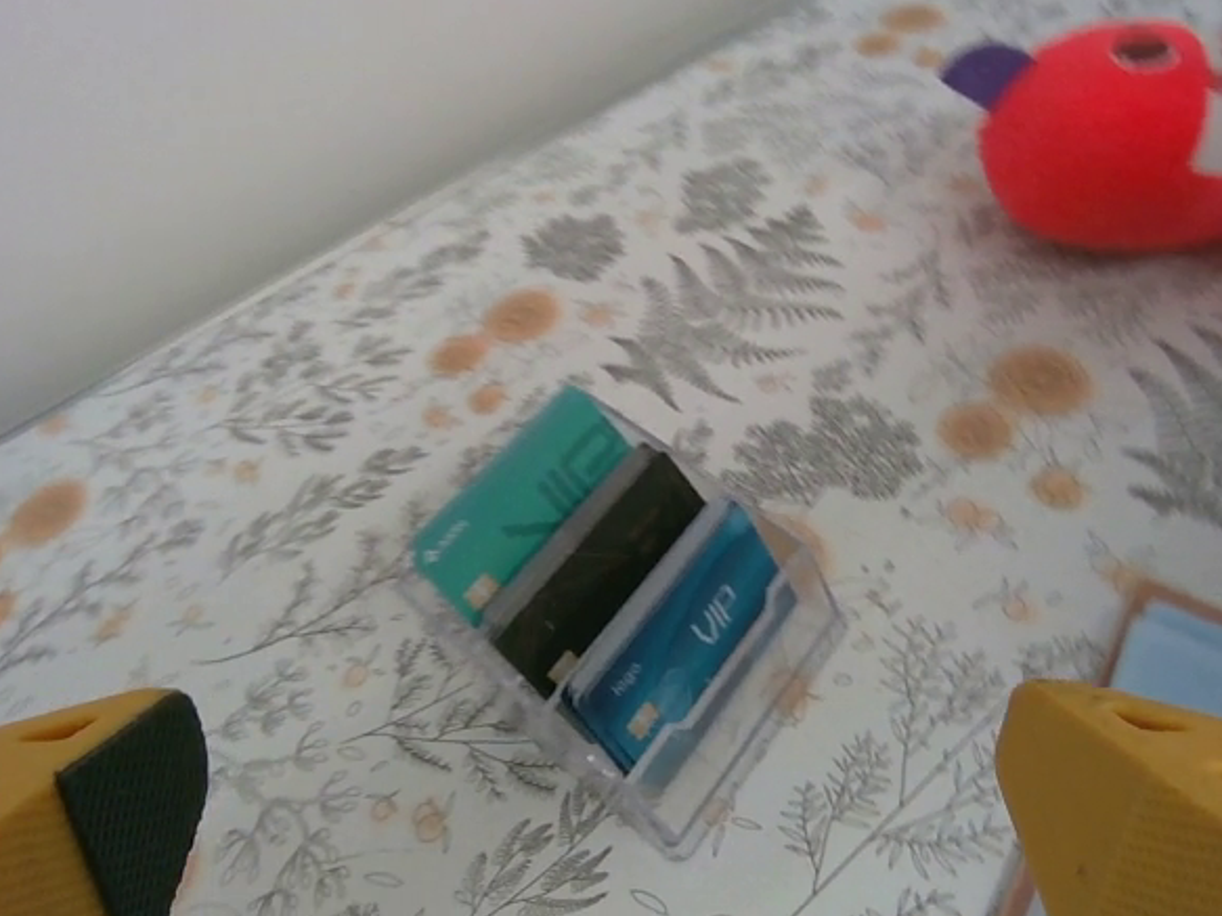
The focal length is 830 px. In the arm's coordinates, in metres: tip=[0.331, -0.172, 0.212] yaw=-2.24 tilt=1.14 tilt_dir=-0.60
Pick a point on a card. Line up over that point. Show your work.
Card: at (470, 550)
Going straight down, the gripper lands: below the image
Offset right in the image ≈ -0.068 m
Offset up in the image ≈ 0.115 m
Image right, in the arm's axes = (cos(yaw), sin(yaw)) = (cos(-2.24), sin(-2.24)) = (-0.620, -0.784)
Image up, in the arm's axes = (-sin(yaw), cos(yaw)) = (0.784, -0.620)
Move = offset right × image right + offset up × image up = -0.068 × (-0.620, -0.784) + 0.115 × (0.784, -0.620) = (0.132, -0.018) m
New position = tip + move = (0.331, -0.172) + (0.132, -0.018) = (0.463, -0.190) m
Length of the move = √(0.132² + (-0.018)²) = 0.133 m
Already lined up (within 0.02 m)? 0.133 ≥ 0.02, so no
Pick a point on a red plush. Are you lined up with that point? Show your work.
Red plush: at (1118, 131)
Going straight down, the gripper lands: below the image
Offset right in the image ≈ 0.197 m
Offset up in the image ≈ 0.268 m
Image right, in the arm's axes = (cos(yaw), sin(yaw)) = (cos(-2.24), sin(-2.24)) = (-0.620, -0.784)
Image up, in the arm's axes = (-sin(yaw), cos(yaw)) = (0.784, -0.620)
Move = offset right × image right + offset up × image up = 0.197 × (-0.620, -0.784) + 0.268 × (0.784, -0.620) = (0.088, -0.321) m
New position = tip + move = (0.331, -0.172) + (0.088, -0.321) = (0.419, -0.493) m
Length of the move = √(0.088² + (-0.321)²) = 0.333 m
Lined up (within 0.02 m)? 0.333 ≥ 0.02, so no
